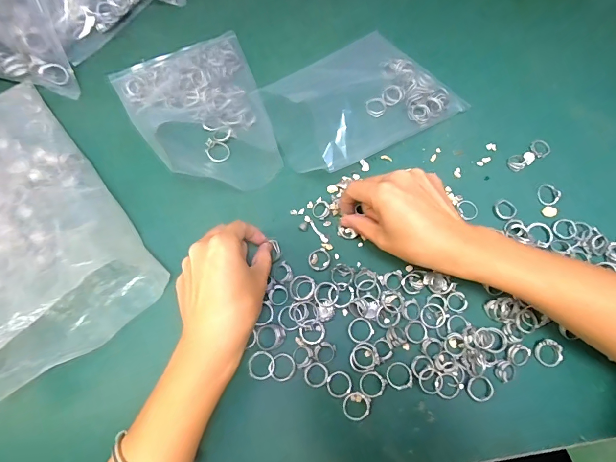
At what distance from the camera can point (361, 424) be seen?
0.30 metres

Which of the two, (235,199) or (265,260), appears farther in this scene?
(235,199)

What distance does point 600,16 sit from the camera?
43.2 centimetres

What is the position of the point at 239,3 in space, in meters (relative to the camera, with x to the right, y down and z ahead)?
(-0.082, -0.279, 0.454)

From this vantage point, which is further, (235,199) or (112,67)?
(112,67)

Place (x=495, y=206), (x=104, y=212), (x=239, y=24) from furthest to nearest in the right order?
(x=239, y=24), (x=495, y=206), (x=104, y=212)

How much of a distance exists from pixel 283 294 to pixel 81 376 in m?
0.18

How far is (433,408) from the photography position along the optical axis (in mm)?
299

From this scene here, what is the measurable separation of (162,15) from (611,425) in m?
0.63

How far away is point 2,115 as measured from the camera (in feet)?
1.29

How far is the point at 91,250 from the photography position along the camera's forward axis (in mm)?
279

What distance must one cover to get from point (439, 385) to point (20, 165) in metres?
0.44

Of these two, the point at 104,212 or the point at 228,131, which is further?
the point at 228,131

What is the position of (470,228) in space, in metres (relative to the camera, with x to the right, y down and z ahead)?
(0.127, -0.002, 0.275)

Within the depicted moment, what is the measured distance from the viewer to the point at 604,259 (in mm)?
334

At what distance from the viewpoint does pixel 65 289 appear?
0.27m

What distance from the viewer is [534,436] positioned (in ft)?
0.94

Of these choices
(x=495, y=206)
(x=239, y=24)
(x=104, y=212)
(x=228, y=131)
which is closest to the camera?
(x=104, y=212)

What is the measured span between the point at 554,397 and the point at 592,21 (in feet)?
1.47

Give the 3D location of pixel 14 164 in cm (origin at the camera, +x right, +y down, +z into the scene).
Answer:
(-28.0, -6.4, 37.0)

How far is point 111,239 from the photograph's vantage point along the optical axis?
0.976 feet

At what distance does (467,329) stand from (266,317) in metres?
0.18

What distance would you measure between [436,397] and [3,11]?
0.57m
